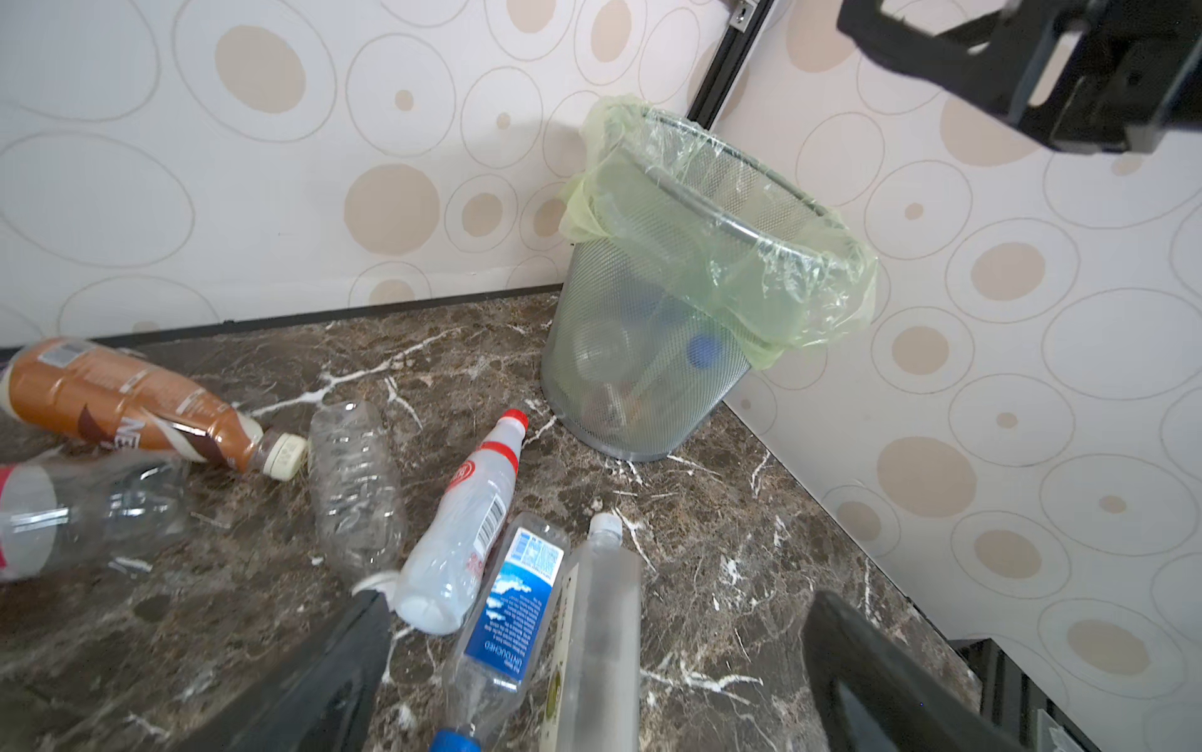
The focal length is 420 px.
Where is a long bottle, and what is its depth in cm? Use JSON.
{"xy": [590, 716], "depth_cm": 26.6}
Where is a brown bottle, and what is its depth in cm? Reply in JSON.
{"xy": [123, 400], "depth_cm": 28.1}
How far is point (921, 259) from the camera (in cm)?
50.7
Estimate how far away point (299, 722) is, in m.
0.067
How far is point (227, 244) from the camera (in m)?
0.399
